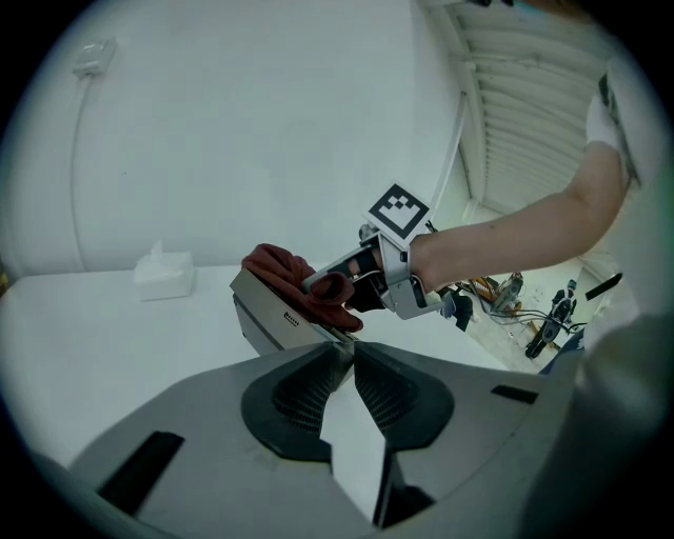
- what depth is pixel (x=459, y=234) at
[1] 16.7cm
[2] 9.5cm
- 1
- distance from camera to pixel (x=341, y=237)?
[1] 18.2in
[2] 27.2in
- 2
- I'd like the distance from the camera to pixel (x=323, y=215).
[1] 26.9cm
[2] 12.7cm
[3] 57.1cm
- 3
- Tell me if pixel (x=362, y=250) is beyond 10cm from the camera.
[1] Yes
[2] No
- 1
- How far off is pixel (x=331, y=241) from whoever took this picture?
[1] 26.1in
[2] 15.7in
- 1
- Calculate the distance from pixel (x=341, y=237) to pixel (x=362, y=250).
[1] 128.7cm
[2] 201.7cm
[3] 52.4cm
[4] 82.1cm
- 3
